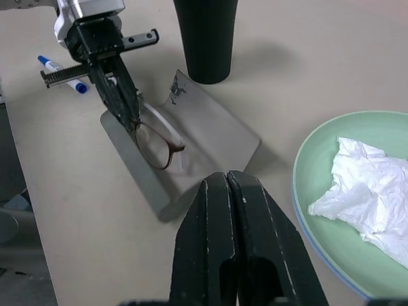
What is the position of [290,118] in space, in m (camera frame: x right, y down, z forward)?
(0.101, -0.041, 0.329)

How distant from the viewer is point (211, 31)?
31.2cm

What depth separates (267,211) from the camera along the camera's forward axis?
0.240 ft

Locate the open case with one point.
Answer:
[204,142]

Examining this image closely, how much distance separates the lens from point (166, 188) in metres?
0.260

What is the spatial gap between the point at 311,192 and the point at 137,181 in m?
0.164

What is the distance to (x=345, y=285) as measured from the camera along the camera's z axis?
217mm

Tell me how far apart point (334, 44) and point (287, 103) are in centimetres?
15.6

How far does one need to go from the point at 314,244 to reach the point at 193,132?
17.2 centimetres

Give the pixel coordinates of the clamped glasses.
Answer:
(157,144)

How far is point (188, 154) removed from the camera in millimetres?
295

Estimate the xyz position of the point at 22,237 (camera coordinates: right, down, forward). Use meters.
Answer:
(-0.274, 0.128, 0.404)

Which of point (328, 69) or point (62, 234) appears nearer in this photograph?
point (62, 234)

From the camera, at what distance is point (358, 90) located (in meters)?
0.354

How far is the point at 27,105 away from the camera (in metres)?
0.373

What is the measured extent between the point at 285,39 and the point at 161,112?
0.242m

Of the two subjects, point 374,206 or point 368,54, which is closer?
point 374,206

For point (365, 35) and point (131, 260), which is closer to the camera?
point (131, 260)

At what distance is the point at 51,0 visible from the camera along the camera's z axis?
28.3cm
